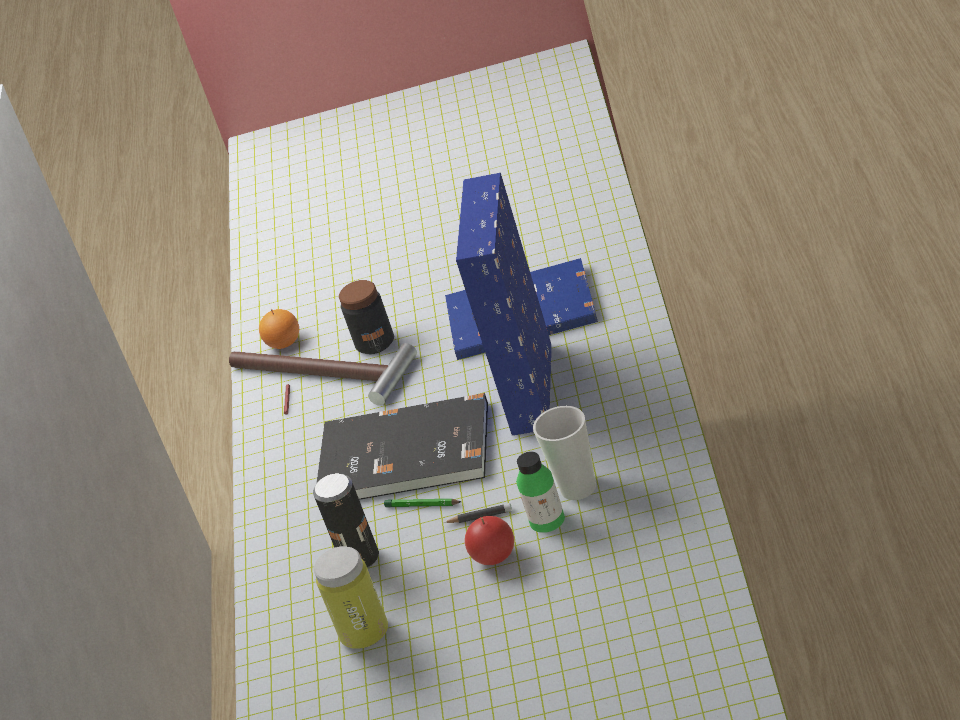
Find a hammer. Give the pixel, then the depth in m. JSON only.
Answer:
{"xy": [334, 368], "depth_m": 3.220}

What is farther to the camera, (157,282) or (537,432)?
(157,282)

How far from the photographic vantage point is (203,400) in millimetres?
4882

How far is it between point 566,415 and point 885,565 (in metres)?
1.283

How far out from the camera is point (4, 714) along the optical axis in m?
2.929

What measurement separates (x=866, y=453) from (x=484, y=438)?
138.1 cm

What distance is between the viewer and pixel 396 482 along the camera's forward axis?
2.982m

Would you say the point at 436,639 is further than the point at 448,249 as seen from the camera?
No

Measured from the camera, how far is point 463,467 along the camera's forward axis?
2.971m

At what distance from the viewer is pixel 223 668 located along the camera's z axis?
4.182 meters

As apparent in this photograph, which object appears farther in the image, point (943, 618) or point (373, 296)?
point (943, 618)

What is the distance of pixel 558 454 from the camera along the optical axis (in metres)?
2.832

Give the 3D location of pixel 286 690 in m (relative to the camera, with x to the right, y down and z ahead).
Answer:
(-0.243, 0.415, 2.747)

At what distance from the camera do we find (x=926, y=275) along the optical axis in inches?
180.33

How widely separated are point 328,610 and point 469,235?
0.529 metres

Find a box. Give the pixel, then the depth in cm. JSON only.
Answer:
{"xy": [504, 301], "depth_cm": 288.5}

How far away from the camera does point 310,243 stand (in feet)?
11.622

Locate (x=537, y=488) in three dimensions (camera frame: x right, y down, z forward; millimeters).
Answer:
(74, 165, 2810)

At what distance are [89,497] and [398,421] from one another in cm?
78.6
